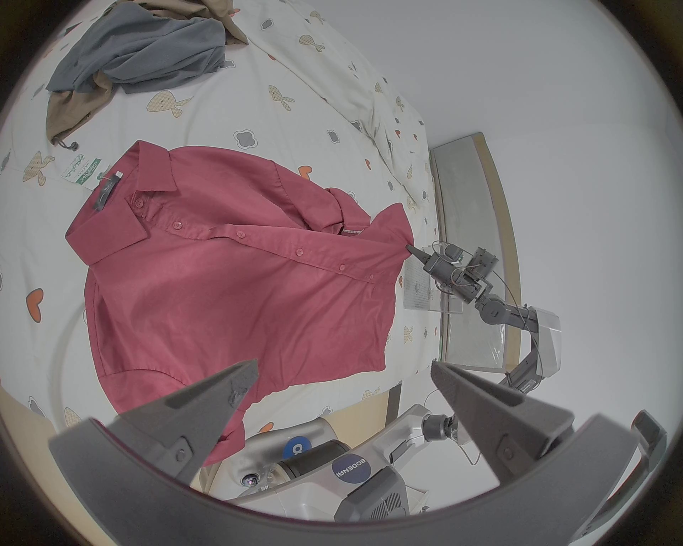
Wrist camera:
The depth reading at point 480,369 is 73cm.
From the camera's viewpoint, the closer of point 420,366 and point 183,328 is point 183,328.
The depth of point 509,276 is 74cm.
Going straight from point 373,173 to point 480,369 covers 102cm.
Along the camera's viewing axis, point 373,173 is 56cm out.
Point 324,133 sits 42cm from the camera.
